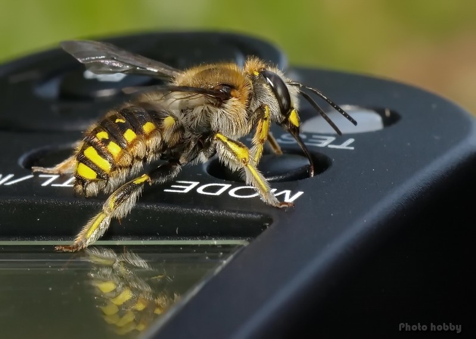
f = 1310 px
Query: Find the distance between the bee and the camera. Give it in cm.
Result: Roughly 7.0 cm.
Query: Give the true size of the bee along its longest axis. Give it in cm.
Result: Roughly 1.6 cm.
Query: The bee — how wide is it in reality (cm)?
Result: Roughly 0.5 cm.
